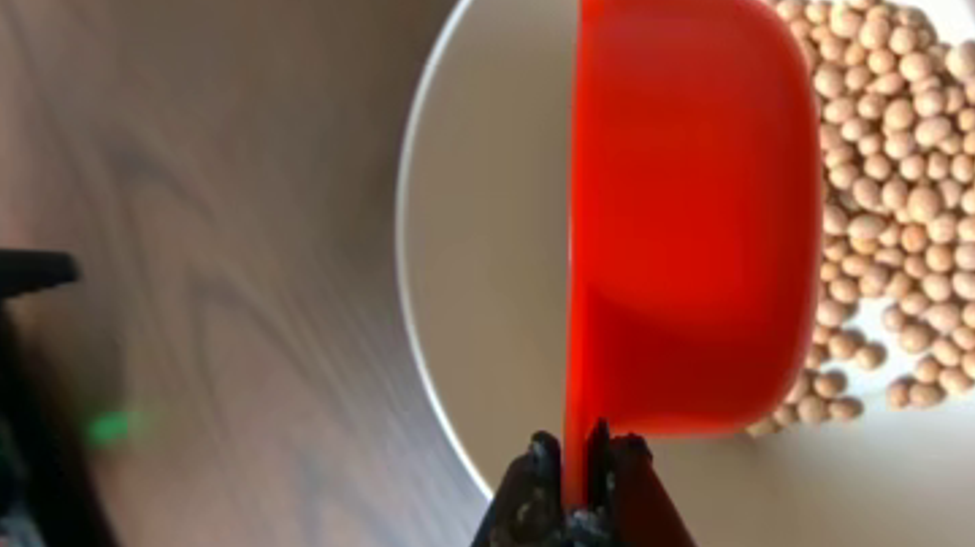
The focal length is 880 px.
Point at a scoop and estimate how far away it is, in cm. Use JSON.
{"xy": [697, 120], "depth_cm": 9.8}
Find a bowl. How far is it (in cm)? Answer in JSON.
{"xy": [889, 526], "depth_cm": 19.2}
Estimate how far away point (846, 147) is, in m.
0.217
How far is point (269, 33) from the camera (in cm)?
40.5
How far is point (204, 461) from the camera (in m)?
0.436
